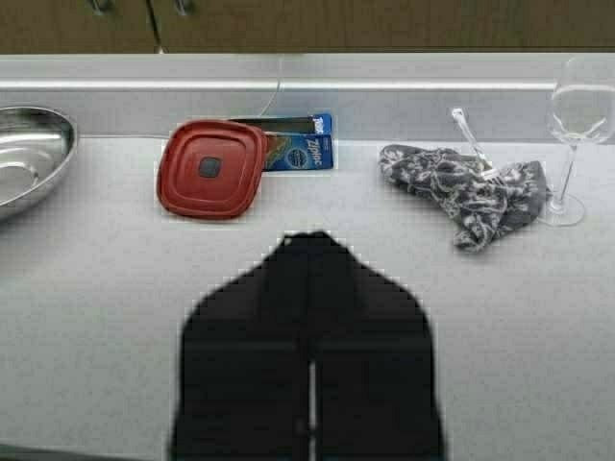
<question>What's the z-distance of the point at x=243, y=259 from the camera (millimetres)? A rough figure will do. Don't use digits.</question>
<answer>seven hundred twenty-six millimetres</answer>
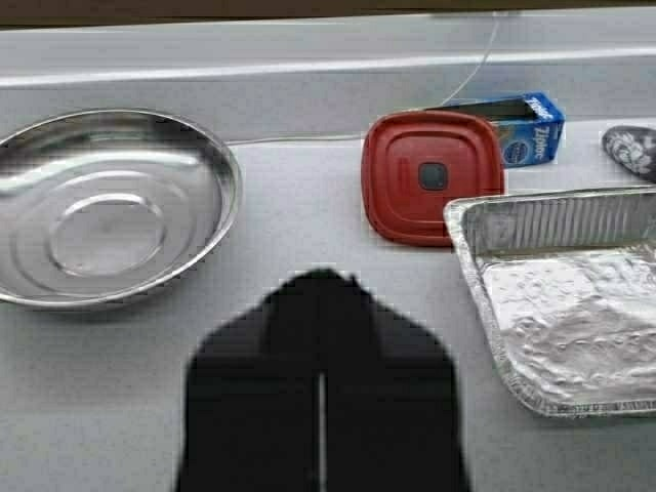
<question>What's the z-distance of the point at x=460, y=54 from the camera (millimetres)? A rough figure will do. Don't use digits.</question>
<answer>seven hundred eighteen millimetres</answer>
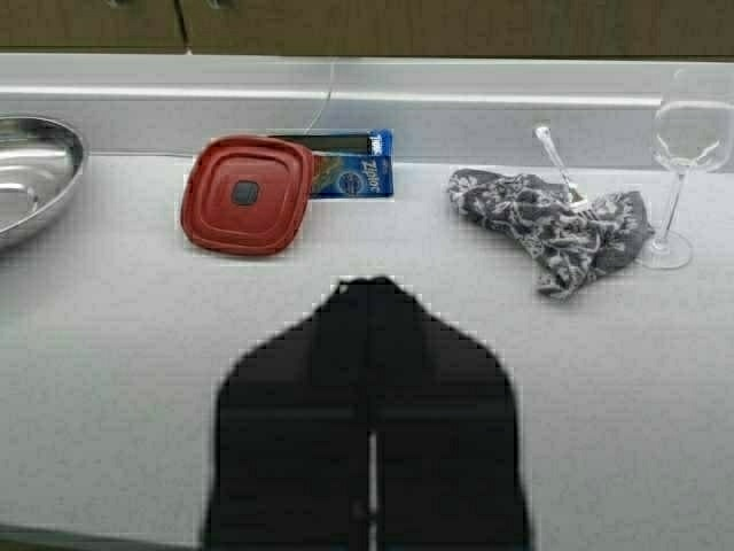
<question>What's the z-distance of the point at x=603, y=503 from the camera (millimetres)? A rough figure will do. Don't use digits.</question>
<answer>five hundred forty-seven millimetres</answer>
